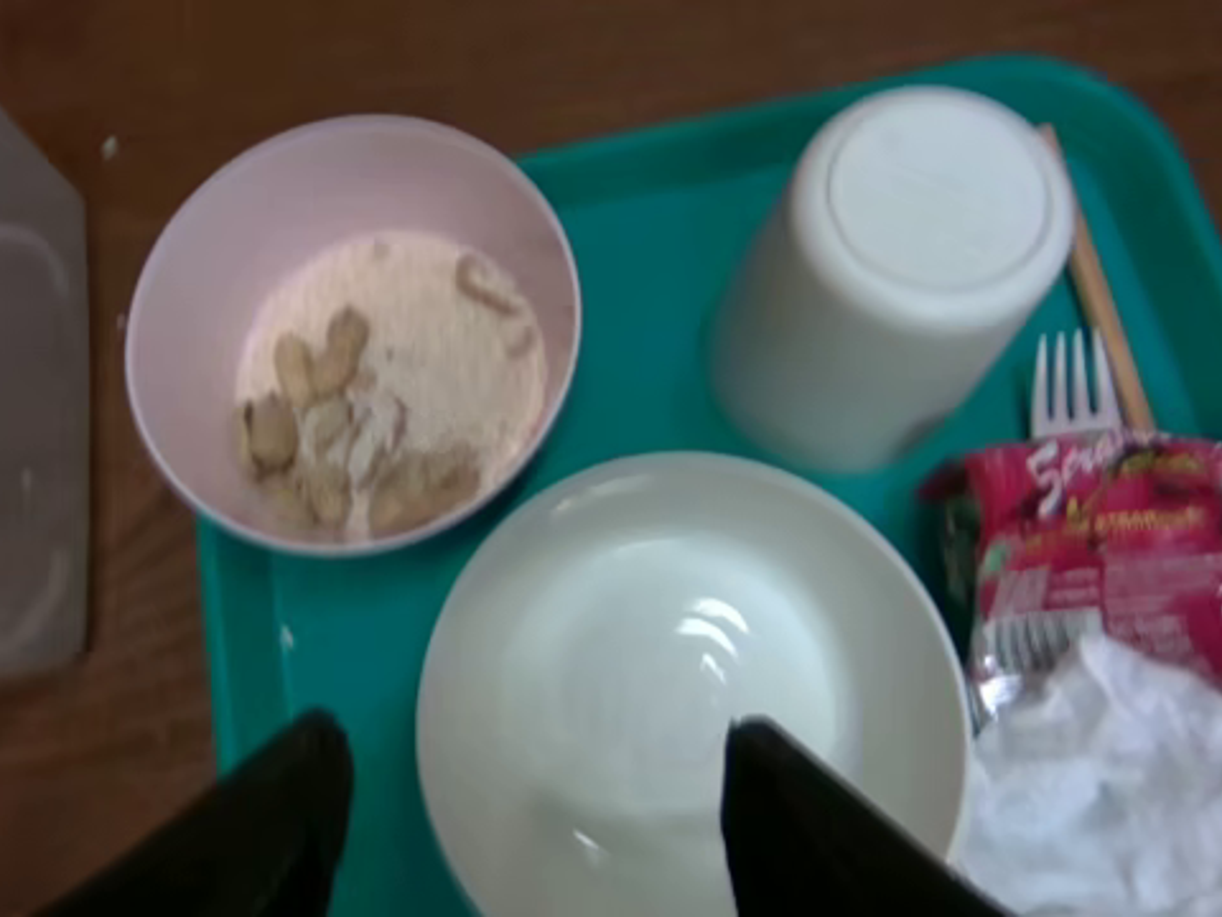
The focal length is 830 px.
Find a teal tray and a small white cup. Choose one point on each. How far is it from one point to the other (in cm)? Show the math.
Teal tray: at (665, 189), depth ≈ 26.9 cm
Small white cup: at (902, 268), depth ≈ 16.4 cm
Difference in the image plane ≈ 5.9 cm
Depth difference = 26.9 - 16.4 = 10.5 cm
Distance = √(difference in the image plane² + depth difference²) = √(5.9² + 10.5²) = 12.0 cm
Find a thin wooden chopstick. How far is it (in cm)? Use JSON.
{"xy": [1101, 309], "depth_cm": 24.0}
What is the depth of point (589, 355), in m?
0.257
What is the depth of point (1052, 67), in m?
0.251
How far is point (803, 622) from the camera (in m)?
0.210
